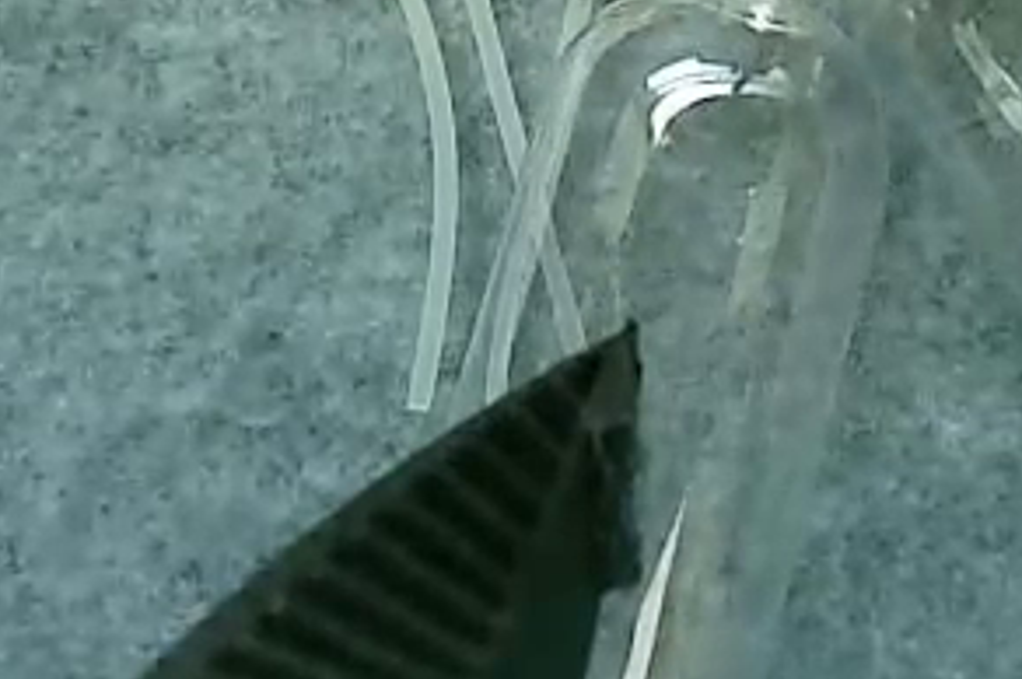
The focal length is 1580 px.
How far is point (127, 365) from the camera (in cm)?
20.6
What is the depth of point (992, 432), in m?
0.20
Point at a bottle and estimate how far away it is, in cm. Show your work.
Location: (708, 169)
Endpoints: (476, 324), (829, 412)
Size in the image = √((829 − 476)² + (412 − 324)²) = 364 px
Real size ≈ 4.7 cm
Depth = focal length × real size ÷ size in the image = 1580 × 4.7 ÷ 364 = 20.4 cm
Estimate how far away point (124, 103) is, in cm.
21.2
